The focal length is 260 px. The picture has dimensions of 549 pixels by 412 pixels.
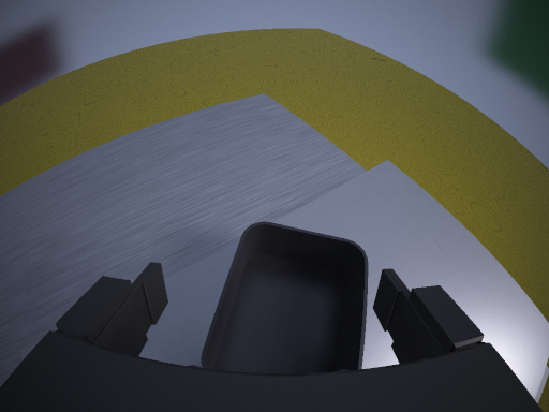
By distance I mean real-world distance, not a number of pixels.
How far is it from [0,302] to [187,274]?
221 mm

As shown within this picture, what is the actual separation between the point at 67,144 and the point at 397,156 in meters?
2.61

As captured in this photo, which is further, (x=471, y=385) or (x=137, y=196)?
(x=137, y=196)

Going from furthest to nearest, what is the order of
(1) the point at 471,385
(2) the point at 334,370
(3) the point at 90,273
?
(3) the point at 90,273, (2) the point at 334,370, (1) the point at 471,385

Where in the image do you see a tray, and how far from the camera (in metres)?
(291, 305), 0.192 metres

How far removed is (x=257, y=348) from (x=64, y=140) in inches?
92.73

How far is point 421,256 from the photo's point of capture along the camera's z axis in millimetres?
233

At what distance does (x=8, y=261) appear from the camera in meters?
0.18

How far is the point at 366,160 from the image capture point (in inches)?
66.98

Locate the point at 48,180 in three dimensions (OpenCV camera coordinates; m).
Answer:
(-0.305, -0.034, 0.257)

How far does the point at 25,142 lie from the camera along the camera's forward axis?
5.243 feet

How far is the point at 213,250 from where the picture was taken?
224 millimetres

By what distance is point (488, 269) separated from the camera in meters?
0.23

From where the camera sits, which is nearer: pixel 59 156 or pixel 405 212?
pixel 405 212

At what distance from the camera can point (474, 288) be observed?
21.0 centimetres

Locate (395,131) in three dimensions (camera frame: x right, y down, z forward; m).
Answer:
(1.051, -0.649, 2.036)

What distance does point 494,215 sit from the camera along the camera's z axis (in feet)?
4.91

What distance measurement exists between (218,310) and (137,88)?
2790 mm
